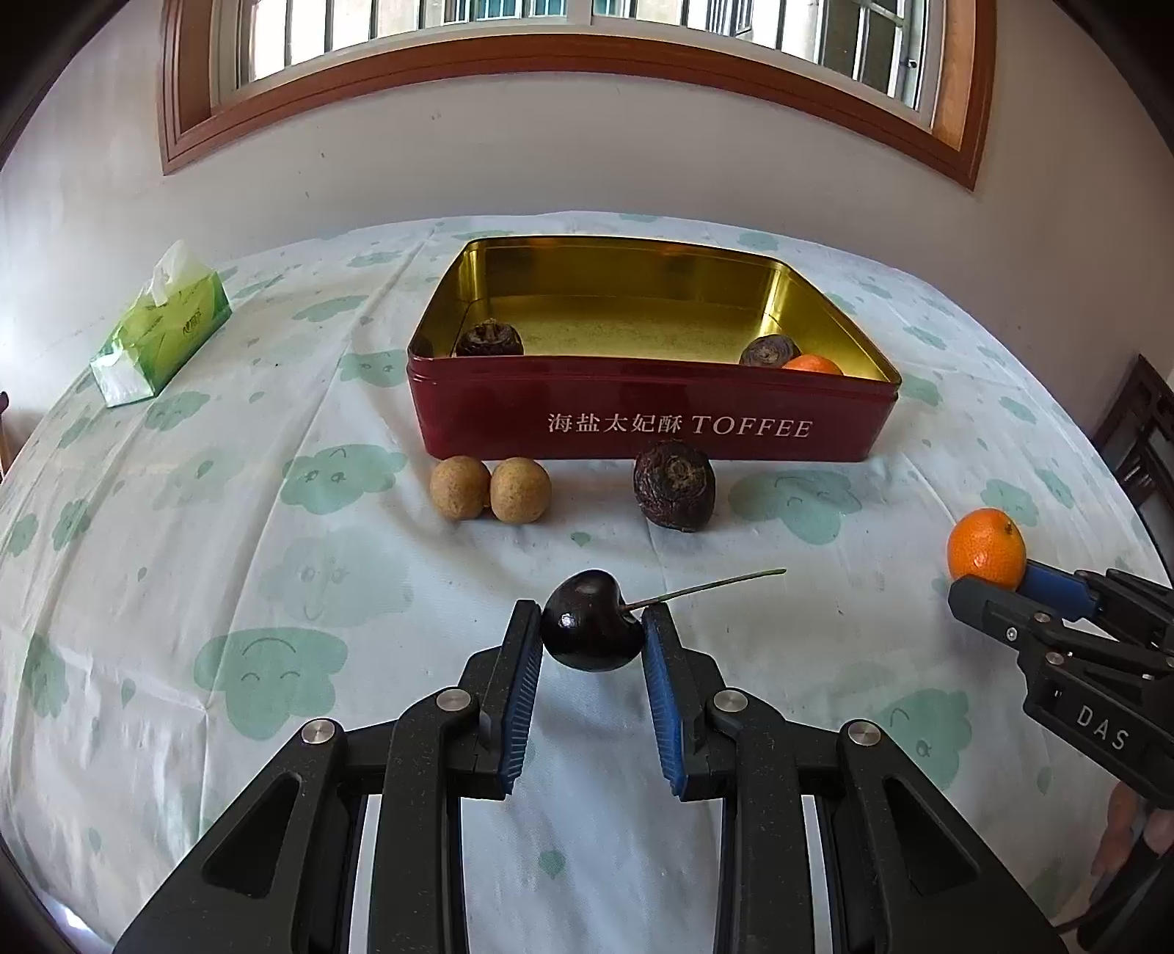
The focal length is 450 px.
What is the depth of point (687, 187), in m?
0.572
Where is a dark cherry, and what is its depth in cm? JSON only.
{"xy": [591, 624], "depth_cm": 10.6}
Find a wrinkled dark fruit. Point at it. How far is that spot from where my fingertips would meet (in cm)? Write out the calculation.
Where the fingertips would meet: at (589, 614), depth ~ 13.1 cm
Wrinkled dark fruit: at (676, 483), depth ~ 16.8 cm
Forward = object depth - fingertip depth = 16.8 - 13.1 = 3.7 cm
Right of the fingertips ~ 3.2 cm
Down from the fingertips ~ -4.0 cm
Straight-line distance = sqrt(forward**2 + right**2 + down**2) = sqrt(3.7**2 + 3.2**2 + (-4.0)**2) = 6.3 cm
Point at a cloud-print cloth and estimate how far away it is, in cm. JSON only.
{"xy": [221, 588], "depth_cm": 14.0}
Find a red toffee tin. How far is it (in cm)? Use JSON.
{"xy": [654, 417], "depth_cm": 18.6}
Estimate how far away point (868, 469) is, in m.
0.210
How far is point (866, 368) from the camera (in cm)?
21.3
